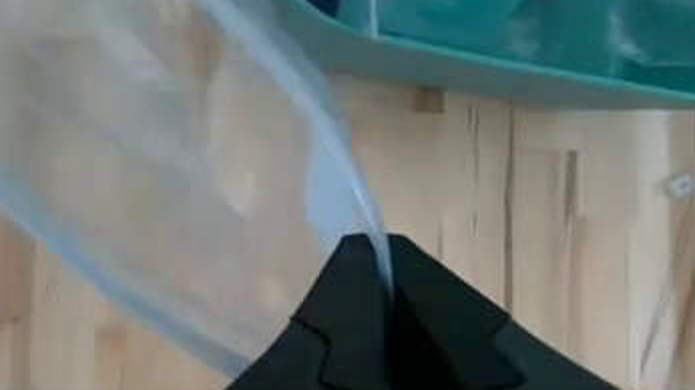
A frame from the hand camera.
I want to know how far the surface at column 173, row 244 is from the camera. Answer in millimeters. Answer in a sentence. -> The z-distance from the camera to the surface at column 173, row 244 is 301 millimeters.
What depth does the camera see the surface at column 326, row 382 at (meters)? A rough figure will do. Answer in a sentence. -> Looking through the camera, the surface at column 326, row 382 is about 0.06 meters away.
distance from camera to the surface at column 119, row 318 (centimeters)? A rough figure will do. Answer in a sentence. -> The range from the camera to the surface at column 119, row 318 is 29 centimeters.
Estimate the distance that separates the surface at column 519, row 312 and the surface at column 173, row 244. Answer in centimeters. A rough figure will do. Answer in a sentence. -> Taking depth into account, the surface at column 519, row 312 and the surface at column 173, row 244 are 19 centimeters apart.
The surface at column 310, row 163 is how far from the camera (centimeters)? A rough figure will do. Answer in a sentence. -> Looking through the camera, the surface at column 310, row 163 is about 31 centimeters away.
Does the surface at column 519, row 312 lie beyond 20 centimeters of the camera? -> yes
